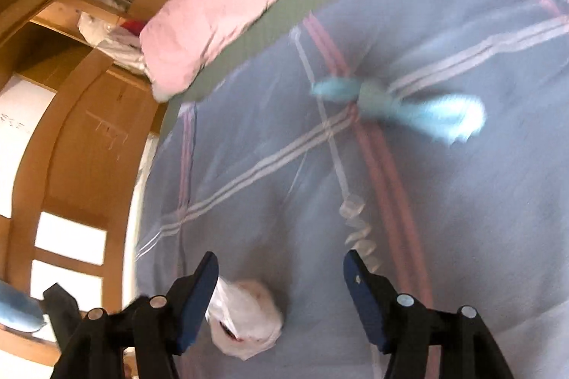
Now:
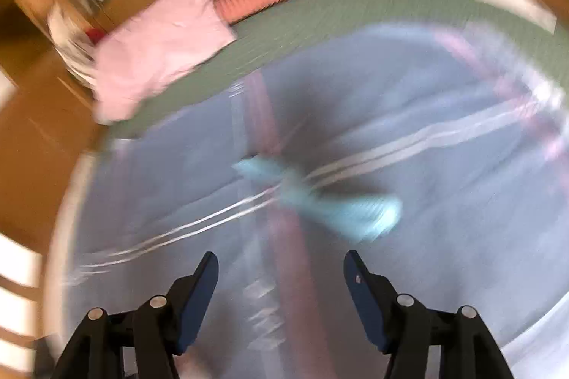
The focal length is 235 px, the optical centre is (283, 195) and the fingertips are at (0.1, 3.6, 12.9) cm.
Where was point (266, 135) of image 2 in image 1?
[335, 63]
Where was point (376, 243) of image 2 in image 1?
[470, 143]
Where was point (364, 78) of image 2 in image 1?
[417, 3]
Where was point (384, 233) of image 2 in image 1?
[476, 132]
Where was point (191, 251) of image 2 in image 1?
[274, 184]
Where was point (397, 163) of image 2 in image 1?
[471, 69]
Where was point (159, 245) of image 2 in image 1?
[239, 187]
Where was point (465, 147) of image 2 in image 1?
[530, 52]
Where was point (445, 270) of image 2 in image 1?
[539, 173]
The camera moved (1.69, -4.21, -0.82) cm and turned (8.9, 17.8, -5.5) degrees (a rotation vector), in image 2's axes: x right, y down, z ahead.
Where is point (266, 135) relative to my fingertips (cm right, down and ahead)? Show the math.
In image 1: (335, 63)
Lens distortion: too large to triangulate
Depth by eye ≈ 29.0 cm
Right of the camera ≈ -2.2 cm
Down from the camera ≈ -7.6 cm
From the fingertips = (right, down, depth) - fingertips = (-2.2, -7.6, 29.0) - (0.1, 3.6, 12.9) = (-2.3, -11.2, 16.1) cm
Between the fingers? no
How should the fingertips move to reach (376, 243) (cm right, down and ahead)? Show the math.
In image 1: (470, 143)
Lens distortion: too large to triangulate
Depth by eye ≈ 18.1 cm
Right of the camera ≈ 7.8 cm
Down from the camera ≈ 4.0 cm
From the fingertips = (right, down, depth) - fingertips = (7.8, 4.0, 18.1) - (0.1, 3.6, 12.9) = (7.7, 0.4, 5.2) cm
Between the fingers? no
